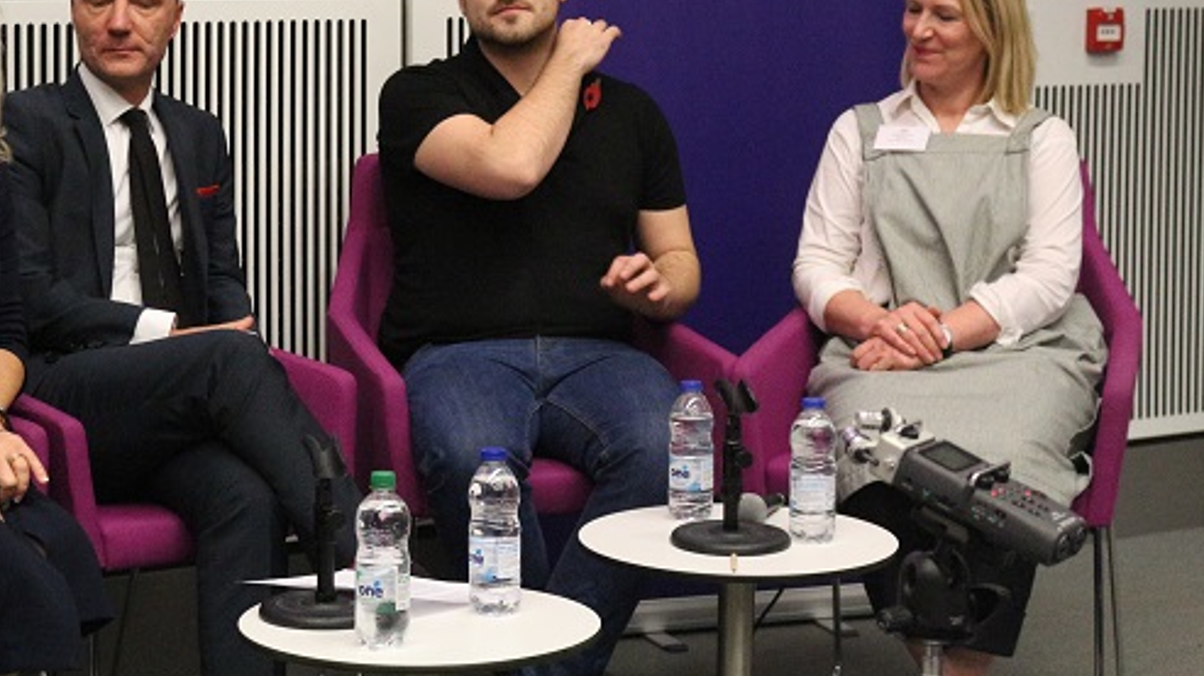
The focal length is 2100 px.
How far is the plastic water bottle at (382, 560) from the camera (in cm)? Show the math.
Opposite edges: (381, 470), (381, 650)
True size ~ 21.8 cm
Size in the image = 650 - 470 = 180 px
Depth = focal length * true size / size in the image = 2100 * 21.8 / 180 = 254.3 cm
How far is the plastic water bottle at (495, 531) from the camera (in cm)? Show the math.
Opposite edges: (493, 447), (495, 613)
True size ~ 21.1 cm
Size in the image = sqrt((495 - 493)**2 + (613 - 447)**2) = 166 px
Depth = focal length * true size / size in the image = 2100 * 21.1 / 166 = 266.9 cm
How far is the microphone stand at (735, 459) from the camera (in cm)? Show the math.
Opposite edges: (741, 380), (689, 552)
True size ~ 25.8 cm
Size in the image = sqrt((741 - 689)**2 + (552 - 380)**2) = 180 px
Depth = focal length * true size / size in the image = 2100 * 25.8 / 180 = 301.0 cm
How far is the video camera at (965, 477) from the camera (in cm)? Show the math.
Opposite edges: (846, 427), (1081, 547)
True size ~ 31.9 cm
Size in the image = sqrt((1081 - 846)**2 + (547 - 427)**2) = 264 px
Depth = focal length * true size / size in the image = 2100 * 31.9 / 264 = 253.8 cm
